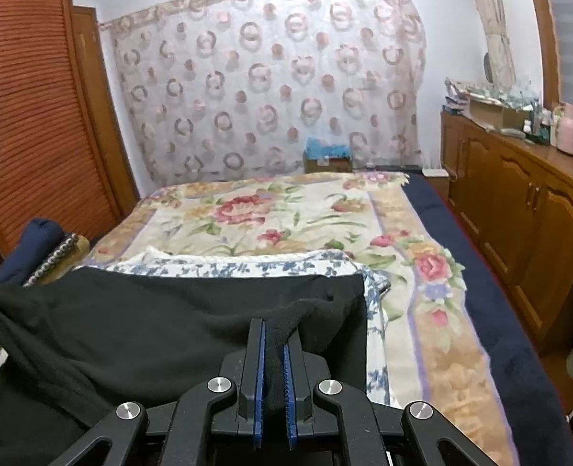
Give a pixel on the blue-flowered white cloth, and its distance along the optical axis in m. Write None for anything that's not in the picture. [260, 264], 0.4 m
is there a floral bedspread here
Return a boolean. True
